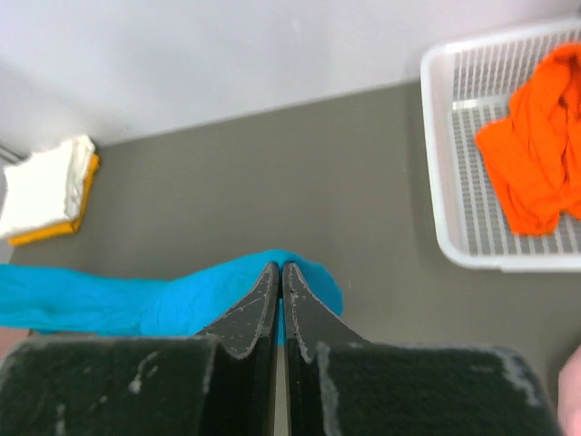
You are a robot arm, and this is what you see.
I'm trying to figure out if the point at (x=176, y=45) or the orange shirt located at (x=536, y=145) is closer to the camera. Which? Reply in plain English. Answer: The orange shirt located at (x=536, y=145).
Which is farther from the spot the photo was taken from, the point at (x=497, y=312) or the point at (x=126, y=390)? Reply in plain English. Answer: The point at (x=497, y=312) is more distant.
camera to the point at (x=535, y=146) distance pls
Reply in plain English. Answer: It's roughly 47.9 cm from the lens.
What depth would a depth sensor at the camera report for the point at (x=57, y=223)? Reply in plain English. Answer: Somewhere near 73.5 cm.
Need depth of the point at (x=555, y=328) from the camera. Reply in plain English. Answer: About 43.1 cm.
In three-dimensional space, how far apart are the point at (x=535, y=146) and the point at (x=57, y=223)? Reply in plain English. Answer: It comes to 86.5 cm.
How far is the point at (x=526, y=411) from where the picture was taken? Reply in plain English. Answer: The camera is 3.0 cm from the point at (x=526, y=411).
I need the actual distance from the orange shirt located at (x=536, y=145) to the point at (x=176, y=45), not the on-screen one. Reply in plain English. Answer: The distance is about 57.6 cm.
